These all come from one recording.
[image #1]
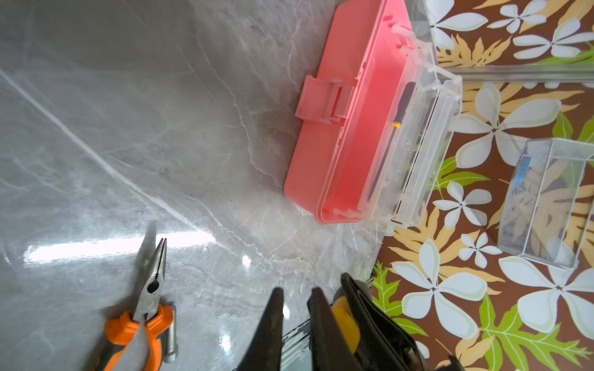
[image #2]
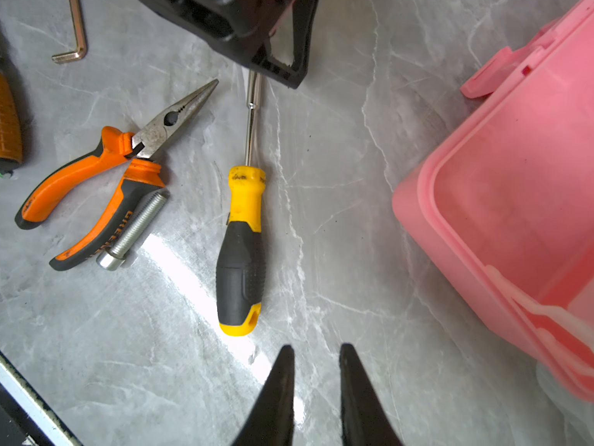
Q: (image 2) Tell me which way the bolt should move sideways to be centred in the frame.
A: Right.
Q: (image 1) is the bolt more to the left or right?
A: Left.
